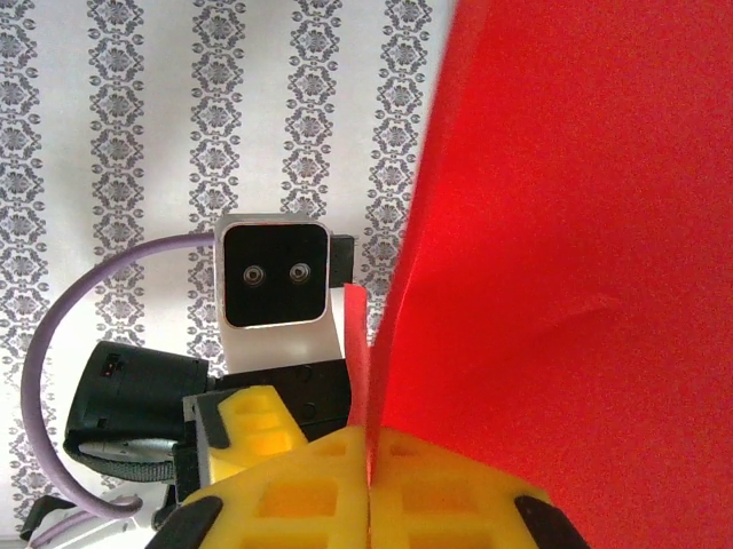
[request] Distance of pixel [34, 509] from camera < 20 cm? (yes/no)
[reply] No
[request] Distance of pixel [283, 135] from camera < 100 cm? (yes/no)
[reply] Yes
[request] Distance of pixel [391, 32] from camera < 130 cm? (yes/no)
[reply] Yes
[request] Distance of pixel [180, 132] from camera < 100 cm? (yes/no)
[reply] Yes
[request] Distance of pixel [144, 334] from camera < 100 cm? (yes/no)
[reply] Yes
